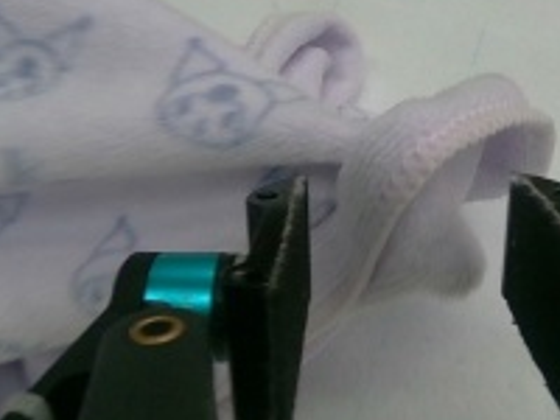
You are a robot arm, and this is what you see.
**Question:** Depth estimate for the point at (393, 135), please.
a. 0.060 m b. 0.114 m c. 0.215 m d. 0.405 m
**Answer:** b

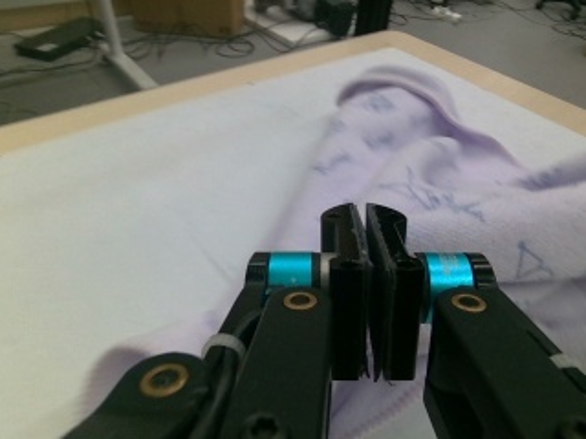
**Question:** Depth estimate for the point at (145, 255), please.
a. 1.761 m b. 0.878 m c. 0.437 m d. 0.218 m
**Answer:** d

